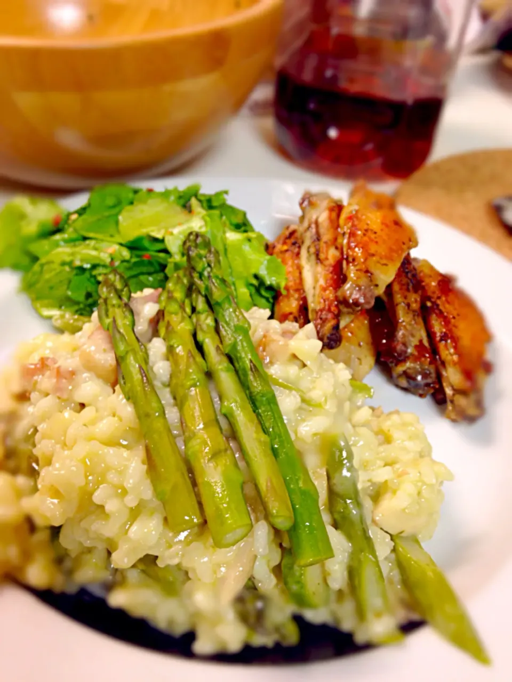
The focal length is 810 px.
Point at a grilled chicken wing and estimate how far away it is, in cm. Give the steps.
Pixel: (455, 342)
Edges: (426, 260), (474, 419)
Apparent size = √((474 − 426)² + (419 − 260)²) = 166 px
Physical size ≈ 6.7 cm
Depth = focal length × physical size / apparent size = 810 × 6.7 / 166 = 32.7 cm
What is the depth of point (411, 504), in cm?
26.5
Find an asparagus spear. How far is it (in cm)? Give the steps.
Pixel: (263, 402)
Edges: (194, 233), (323, 560)
Apparent size = √((323 − 194)² + (560 − 233)²) = 352 px
Physical size ≈ 11.6 cm
Depth = focal length × physical size / apparent size = 810 × 11.6 / 352 = 26.7 cm
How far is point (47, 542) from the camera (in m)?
0.265
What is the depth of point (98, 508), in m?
0.263
